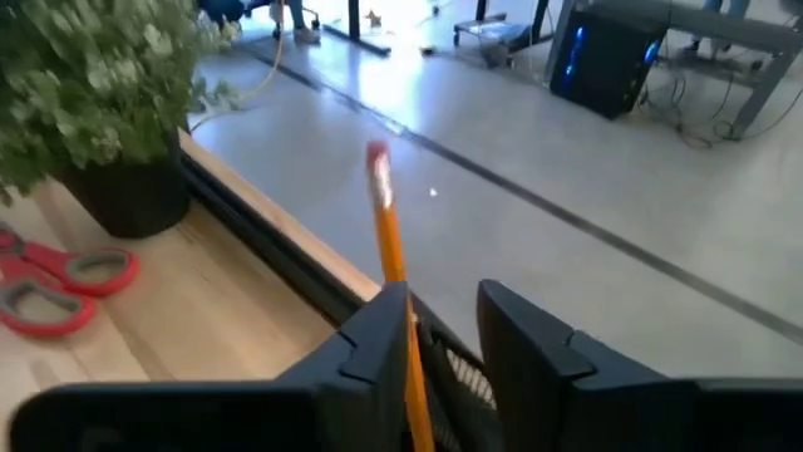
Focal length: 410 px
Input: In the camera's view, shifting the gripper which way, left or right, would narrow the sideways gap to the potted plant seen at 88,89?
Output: left
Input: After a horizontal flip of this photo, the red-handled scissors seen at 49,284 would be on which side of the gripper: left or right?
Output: right
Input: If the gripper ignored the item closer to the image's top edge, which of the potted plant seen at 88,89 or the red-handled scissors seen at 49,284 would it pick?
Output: the red-handled scissors
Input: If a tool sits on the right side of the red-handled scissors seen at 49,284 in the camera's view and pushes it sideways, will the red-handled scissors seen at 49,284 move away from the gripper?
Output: yes
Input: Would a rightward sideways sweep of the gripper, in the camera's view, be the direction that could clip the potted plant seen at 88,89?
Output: no
